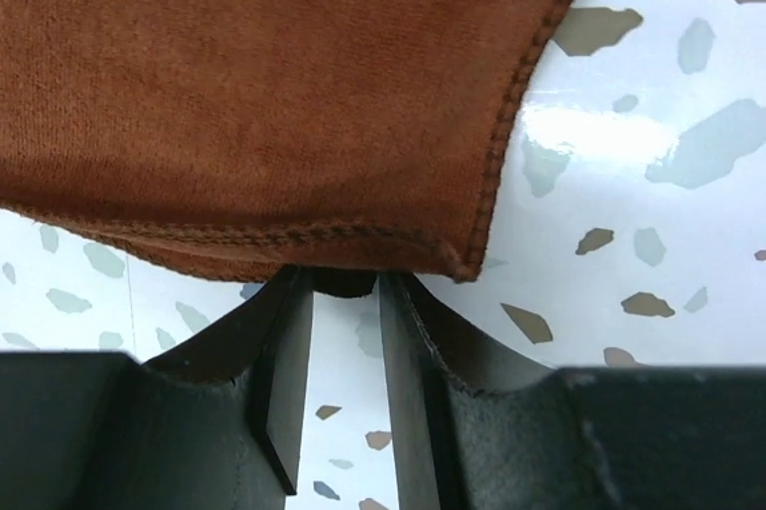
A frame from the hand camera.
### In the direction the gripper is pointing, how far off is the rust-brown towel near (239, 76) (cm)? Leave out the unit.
2.7

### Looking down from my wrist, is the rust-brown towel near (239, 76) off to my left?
Yes

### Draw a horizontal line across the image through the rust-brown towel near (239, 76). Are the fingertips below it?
Yes

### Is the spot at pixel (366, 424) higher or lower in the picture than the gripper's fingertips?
Lower

